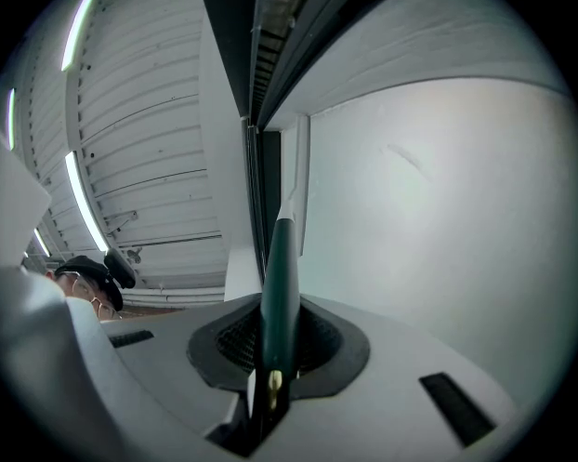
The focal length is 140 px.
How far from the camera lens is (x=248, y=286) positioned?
0.873m

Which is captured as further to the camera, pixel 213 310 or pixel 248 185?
pixel 248 185

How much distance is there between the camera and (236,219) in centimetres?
129.9

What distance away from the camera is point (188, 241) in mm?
1537

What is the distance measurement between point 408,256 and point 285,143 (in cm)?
35.8

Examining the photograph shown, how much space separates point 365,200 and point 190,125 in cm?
153.3

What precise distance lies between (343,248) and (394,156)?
111 millimetres

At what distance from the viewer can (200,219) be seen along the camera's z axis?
1.442 meters

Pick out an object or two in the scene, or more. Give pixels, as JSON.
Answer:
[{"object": "green handle", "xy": [279, 272]}]

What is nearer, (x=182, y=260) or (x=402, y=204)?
(x=402, y=204)

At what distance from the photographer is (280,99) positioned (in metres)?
0.121

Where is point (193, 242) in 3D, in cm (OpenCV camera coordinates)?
(-119.6, 14.5, 156.1)

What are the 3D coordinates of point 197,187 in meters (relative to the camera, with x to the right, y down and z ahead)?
(-0.938, -0.448, 1.250)

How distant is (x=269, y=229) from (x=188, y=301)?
1934 mm

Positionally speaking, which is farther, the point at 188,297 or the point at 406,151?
the point at 188,297

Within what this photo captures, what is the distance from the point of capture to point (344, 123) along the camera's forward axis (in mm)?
118

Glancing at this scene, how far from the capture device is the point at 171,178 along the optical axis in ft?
3.674

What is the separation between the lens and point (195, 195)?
129.0 centimetres
